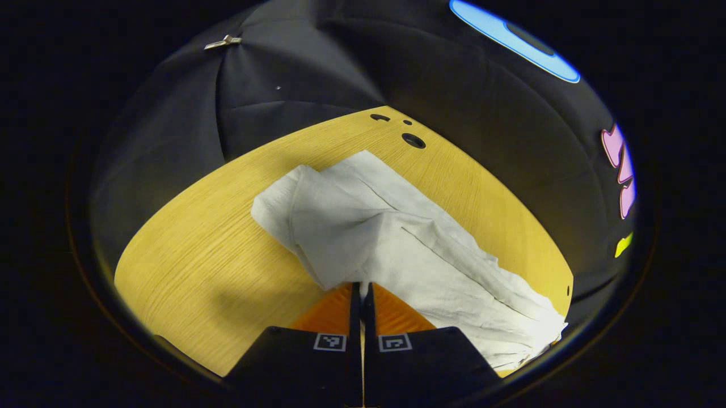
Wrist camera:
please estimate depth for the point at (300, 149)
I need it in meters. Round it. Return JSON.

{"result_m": 0.23}

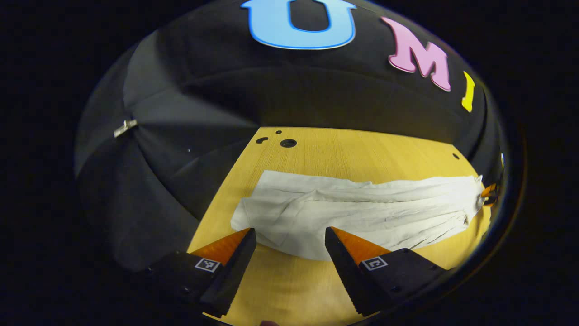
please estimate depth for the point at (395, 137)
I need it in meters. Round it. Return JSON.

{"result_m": 0.53}

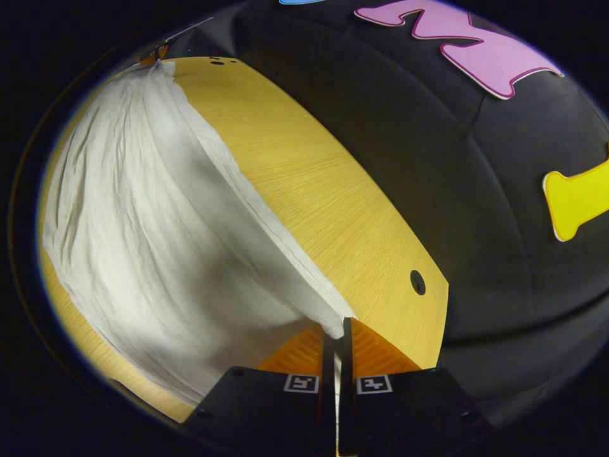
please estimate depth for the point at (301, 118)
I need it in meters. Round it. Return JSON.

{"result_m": 0.39}

